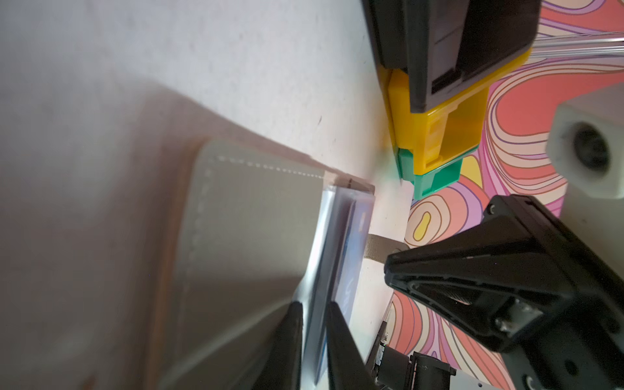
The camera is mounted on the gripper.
how far sideways is the yellow bin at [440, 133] from the tool tip
Report lengths in inches.

right: 4.3 in

To center the gripper's aim on the yellow bin, which vertical direction in the camera picture?

up

In the approach direction, what's the distance between the fingertips and the yellow bin? Report lengths in inches.

about 4.8 in

